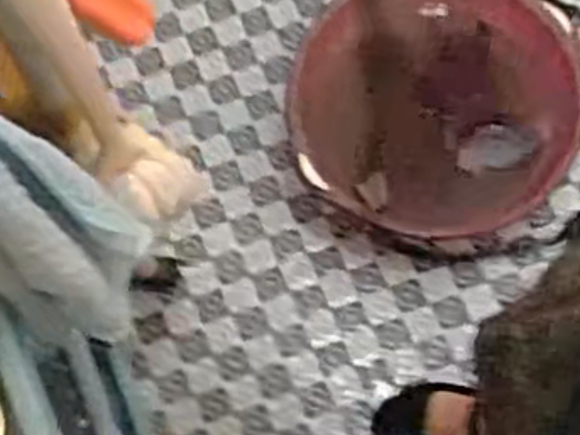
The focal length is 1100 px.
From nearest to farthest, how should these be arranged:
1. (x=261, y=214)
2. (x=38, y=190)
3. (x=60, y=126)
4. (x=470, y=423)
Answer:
(x=38, y=190)
(x=60, y=126)
(x=470, y=423)
(x=261, y=214)

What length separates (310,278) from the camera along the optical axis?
133.9cm

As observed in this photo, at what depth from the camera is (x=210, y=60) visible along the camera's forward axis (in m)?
1.438

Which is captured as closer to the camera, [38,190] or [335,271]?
[38,190]

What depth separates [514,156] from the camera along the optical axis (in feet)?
4.568

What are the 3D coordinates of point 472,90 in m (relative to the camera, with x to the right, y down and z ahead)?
(0.231, -0.161, 1.399)

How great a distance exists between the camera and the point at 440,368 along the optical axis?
1282mm

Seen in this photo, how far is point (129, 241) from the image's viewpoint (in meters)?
0.642

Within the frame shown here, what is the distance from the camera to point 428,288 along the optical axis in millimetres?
1322

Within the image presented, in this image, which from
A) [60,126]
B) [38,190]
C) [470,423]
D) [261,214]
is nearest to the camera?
[38,190]

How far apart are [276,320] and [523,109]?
41.5 cm

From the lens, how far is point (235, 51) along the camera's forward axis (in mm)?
1448

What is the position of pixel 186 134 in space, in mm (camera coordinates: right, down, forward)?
(-132, -106, 1403)

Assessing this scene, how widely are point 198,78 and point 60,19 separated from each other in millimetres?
755

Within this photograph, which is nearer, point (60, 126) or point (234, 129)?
point (60, 126)

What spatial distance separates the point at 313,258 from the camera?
1347mm

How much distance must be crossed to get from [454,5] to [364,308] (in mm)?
408

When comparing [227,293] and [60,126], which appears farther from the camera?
[227,293]

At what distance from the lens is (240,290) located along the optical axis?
133.4 centimetres

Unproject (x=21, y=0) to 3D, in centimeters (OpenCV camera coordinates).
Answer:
(-16.3, -13.1, 66.4)

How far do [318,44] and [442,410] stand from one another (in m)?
0.489

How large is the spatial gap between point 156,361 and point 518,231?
0.465 metres

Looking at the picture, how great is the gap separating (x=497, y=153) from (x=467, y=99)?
7.9cm
